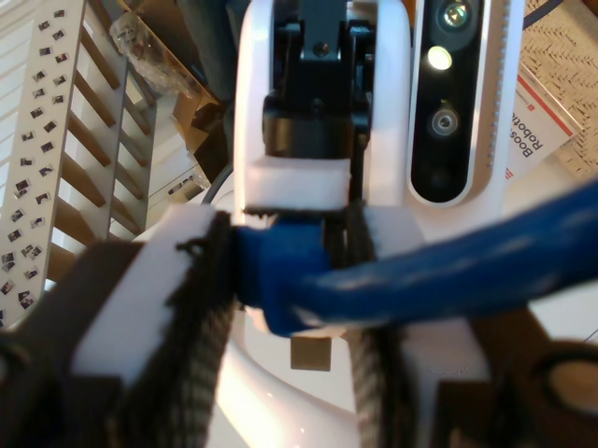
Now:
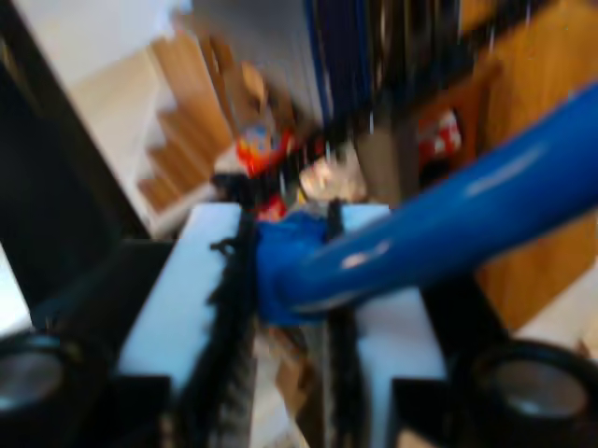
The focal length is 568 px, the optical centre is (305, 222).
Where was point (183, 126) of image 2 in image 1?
out of view
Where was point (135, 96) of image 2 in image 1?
out of view
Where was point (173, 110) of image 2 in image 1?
out of view
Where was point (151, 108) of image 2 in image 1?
out of view
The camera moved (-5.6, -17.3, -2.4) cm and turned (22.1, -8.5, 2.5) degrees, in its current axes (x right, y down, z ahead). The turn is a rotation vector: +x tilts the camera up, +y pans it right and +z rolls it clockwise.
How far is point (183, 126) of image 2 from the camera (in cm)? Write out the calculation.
Match in image 1: out of view, so can't triangulate
Depth by eye ≈ 209.6 cm
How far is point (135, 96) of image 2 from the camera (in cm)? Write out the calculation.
Match in image 1: out of view, so can't triangulate
Depth by eye ≈ 210.6 cm
